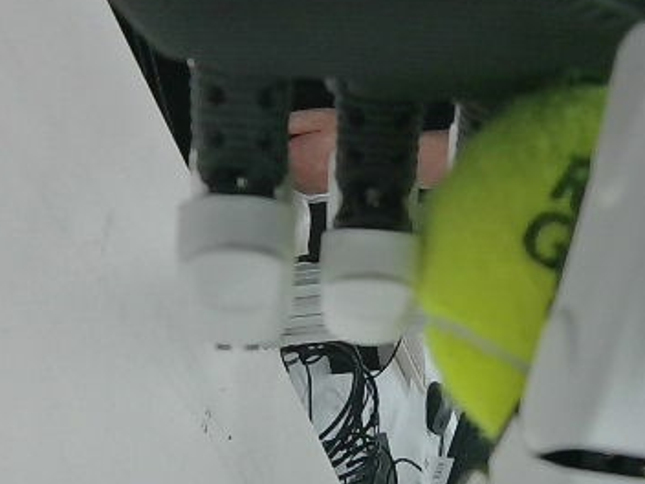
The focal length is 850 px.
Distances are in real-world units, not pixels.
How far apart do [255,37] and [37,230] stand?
413 millimetres

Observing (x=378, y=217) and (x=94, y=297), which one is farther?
(x=94, y=297)

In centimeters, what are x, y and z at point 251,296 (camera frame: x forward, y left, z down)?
(13.4, 1.1, 0.9)

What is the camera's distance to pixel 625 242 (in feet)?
0.273

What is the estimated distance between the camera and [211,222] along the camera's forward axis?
13.0 centimetres

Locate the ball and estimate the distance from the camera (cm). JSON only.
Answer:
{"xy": [501, 255], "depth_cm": 11.0}

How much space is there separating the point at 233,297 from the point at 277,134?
2.6cm

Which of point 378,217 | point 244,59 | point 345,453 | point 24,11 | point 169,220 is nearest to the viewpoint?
point 244,59

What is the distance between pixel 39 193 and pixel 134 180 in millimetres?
98

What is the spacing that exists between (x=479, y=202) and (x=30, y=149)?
1.365 feet

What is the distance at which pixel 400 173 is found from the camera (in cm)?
14.5

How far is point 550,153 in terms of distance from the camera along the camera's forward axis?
0.347 ft

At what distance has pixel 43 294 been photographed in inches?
18.85

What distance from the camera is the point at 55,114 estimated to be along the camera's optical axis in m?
0.512

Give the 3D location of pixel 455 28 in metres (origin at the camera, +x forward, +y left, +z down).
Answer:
(0.093, -0.014, -0.023)

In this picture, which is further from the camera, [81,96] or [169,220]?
[169,220]

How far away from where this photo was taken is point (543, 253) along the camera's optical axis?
10.7cm

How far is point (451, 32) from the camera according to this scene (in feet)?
0.305
